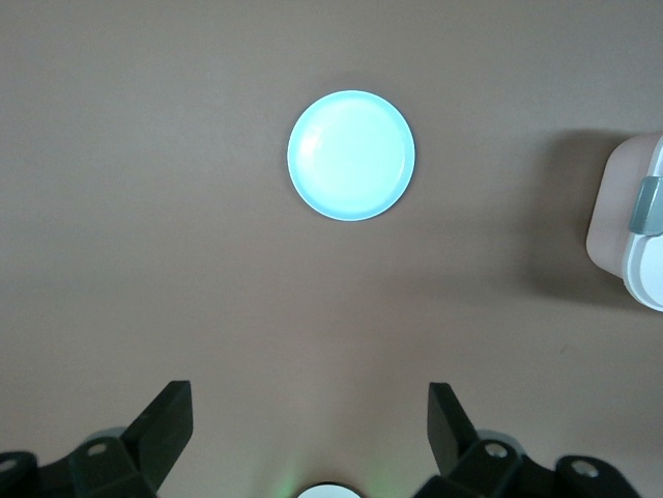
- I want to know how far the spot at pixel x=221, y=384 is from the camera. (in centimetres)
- Close to 68.8 cm.
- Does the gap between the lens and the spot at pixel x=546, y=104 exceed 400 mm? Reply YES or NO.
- YES
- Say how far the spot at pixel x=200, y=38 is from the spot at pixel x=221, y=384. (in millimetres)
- Straight line: 547 mm.
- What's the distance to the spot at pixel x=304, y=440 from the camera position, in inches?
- I'd estimate 27.6 in.
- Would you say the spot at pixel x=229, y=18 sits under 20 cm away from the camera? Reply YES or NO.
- NO
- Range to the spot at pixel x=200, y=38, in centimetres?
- It's 57.9 cm away.
